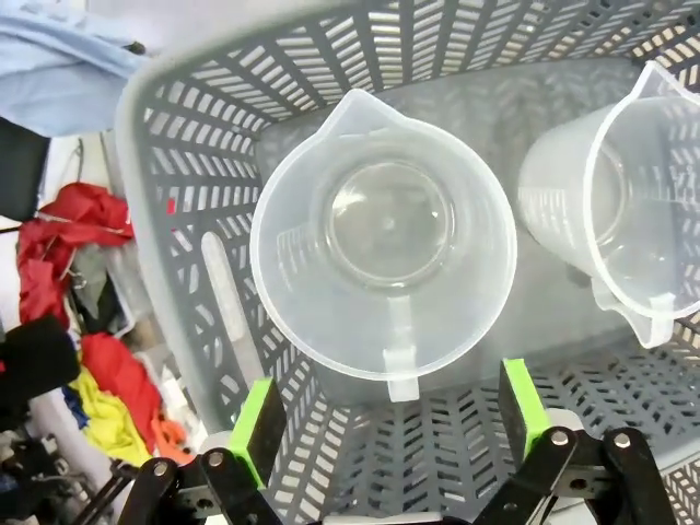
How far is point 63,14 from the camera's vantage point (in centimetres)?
66.0

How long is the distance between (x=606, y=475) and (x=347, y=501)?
0.142 m

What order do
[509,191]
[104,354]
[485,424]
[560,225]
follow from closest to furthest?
[560,225] → [485,424] → [509,191] → [104,354]

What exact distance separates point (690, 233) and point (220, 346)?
9.35 inches

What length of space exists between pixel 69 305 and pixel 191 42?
1377 mm

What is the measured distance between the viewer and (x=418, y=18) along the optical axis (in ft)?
0.439

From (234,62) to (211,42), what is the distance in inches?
0.67

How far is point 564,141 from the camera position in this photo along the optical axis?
15.6 cm

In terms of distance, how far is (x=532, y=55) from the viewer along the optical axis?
195 mm

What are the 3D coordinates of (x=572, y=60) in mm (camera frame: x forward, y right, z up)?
(209, 145, 137)

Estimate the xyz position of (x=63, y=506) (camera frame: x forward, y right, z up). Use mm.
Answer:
(1603, -1736, -1431)

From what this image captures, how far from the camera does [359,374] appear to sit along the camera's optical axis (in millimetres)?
146

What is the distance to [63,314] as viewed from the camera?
1083 millimetres

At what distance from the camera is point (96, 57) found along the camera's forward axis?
2.534 ft

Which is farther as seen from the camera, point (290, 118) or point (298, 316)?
point (290, 118)

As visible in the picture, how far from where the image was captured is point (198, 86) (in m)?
0.146

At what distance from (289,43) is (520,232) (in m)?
0.179

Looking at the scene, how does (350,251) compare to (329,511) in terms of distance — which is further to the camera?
(350,251)

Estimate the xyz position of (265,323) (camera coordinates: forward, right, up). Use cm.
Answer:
(21.8, -4.9, -3.0)

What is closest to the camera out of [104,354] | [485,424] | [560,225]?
[560,225]

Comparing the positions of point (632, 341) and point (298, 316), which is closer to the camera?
point (298, 316)

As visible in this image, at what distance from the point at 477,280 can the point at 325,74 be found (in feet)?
0.400

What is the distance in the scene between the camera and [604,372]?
21.8 cm
